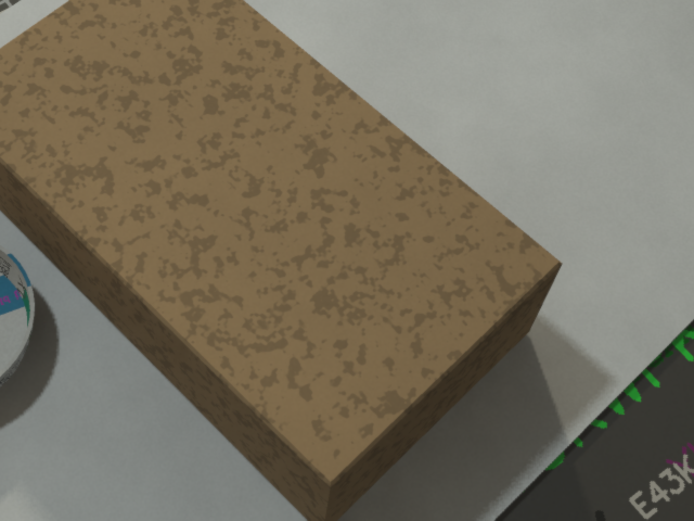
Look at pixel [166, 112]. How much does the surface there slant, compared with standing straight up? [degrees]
~90 degrees

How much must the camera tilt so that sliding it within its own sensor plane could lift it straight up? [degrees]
~62 degrees

